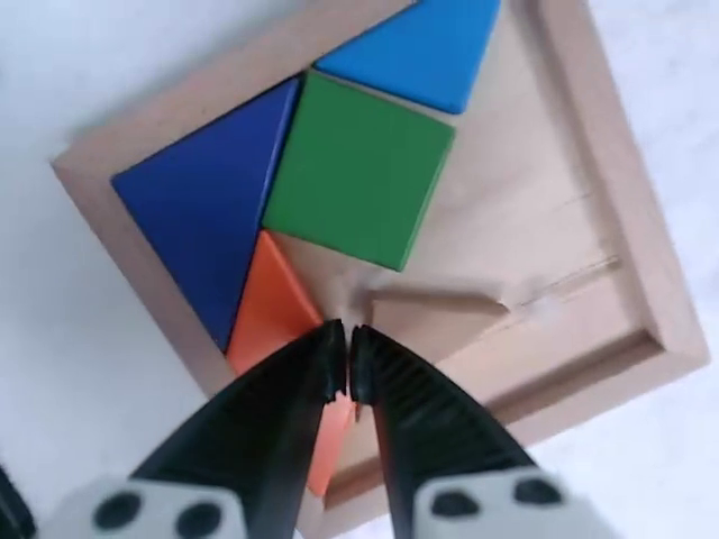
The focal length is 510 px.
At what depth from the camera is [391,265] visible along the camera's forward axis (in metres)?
0.121

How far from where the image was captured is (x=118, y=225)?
0.389ft

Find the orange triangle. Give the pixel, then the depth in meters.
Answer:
[275,320], 0.124 meters

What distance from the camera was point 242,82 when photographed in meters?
0.112

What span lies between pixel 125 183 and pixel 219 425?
0.197ft

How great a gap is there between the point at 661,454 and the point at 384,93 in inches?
5.08

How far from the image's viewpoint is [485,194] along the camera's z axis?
0.125m

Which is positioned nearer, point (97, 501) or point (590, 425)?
point (97, 501)

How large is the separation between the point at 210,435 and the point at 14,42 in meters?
0.098

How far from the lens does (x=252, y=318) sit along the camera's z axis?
0.124 meters

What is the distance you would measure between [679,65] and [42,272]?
0.162 metres

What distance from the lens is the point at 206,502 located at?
7.2 cm

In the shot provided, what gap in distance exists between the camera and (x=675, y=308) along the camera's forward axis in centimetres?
13.2

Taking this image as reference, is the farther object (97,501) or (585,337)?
(585,337)

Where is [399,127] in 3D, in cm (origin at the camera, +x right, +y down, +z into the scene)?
(0.6, -3.2, 11.2)

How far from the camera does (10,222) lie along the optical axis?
0.401 feet

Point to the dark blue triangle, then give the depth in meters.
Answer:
(209, 213), 0.117 meters

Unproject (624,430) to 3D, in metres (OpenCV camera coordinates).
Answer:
(0.072, 0.046, 0.146)
